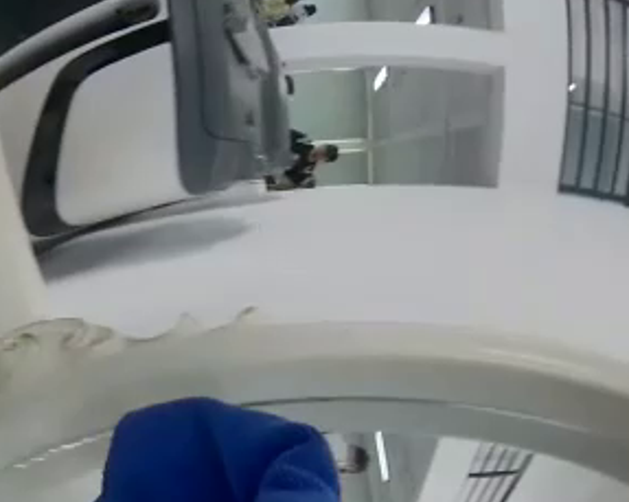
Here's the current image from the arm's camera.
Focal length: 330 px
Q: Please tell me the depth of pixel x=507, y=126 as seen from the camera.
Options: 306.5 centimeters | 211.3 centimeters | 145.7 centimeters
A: 211.3 centimeters
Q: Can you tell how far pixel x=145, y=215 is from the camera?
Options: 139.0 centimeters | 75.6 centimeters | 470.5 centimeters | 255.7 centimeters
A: 139.0 centimeters
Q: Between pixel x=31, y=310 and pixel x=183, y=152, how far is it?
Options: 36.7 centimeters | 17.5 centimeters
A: 36.7 centimeters
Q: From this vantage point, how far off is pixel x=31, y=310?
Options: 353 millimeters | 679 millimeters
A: 353 millimeters
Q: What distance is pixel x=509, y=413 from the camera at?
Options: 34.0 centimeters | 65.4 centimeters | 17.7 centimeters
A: 17.7 centimeters
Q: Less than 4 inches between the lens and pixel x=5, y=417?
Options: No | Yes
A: No
